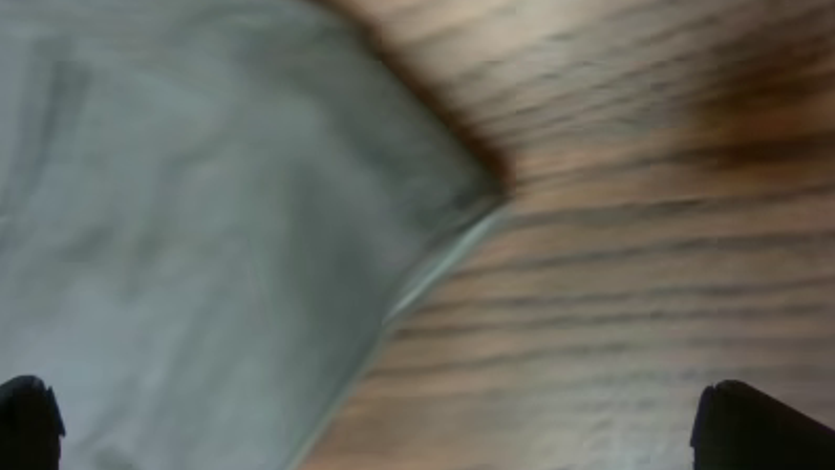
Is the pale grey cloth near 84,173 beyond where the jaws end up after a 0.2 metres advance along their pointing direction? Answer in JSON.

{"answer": false}

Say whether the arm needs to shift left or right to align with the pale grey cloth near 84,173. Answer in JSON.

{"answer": "left"}

